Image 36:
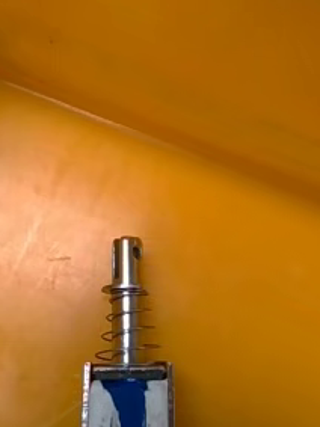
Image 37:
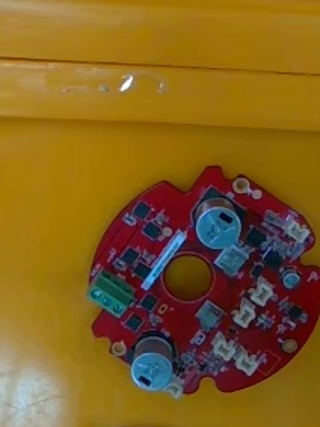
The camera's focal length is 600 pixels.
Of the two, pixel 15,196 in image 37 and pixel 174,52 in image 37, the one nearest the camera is pixel 174,52 in image 37.
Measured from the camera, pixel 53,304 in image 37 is 25 cm away.
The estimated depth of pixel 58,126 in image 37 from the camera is 22 cm.
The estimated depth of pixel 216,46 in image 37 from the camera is 15 cm.
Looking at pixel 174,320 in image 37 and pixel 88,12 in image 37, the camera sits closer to pixel 88,12 in image 37.
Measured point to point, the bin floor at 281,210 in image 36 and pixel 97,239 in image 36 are 4 cm apart.
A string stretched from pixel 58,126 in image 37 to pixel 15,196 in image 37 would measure 3 cm.
